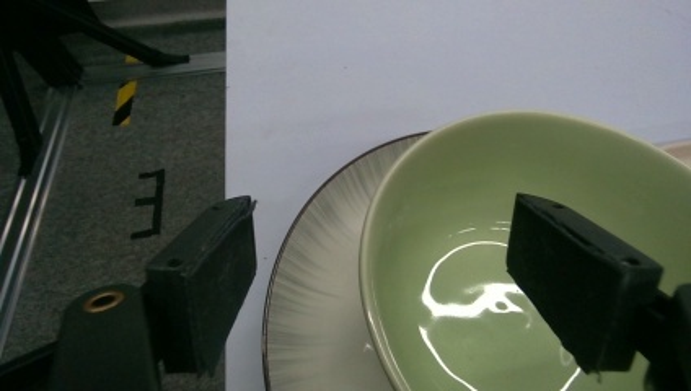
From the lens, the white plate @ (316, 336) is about 14.7 centimeters away.
